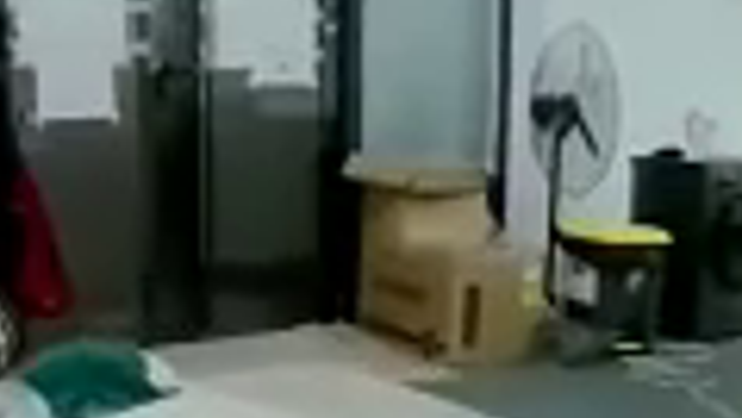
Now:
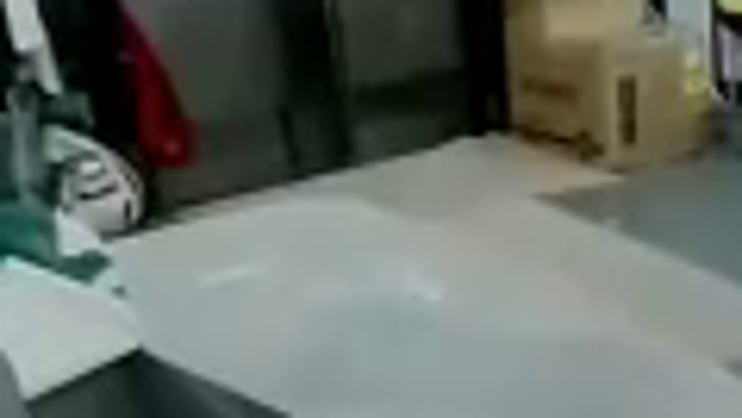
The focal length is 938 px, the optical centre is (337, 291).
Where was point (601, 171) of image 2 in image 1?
[441, 367]
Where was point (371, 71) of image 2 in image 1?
[235, 252]
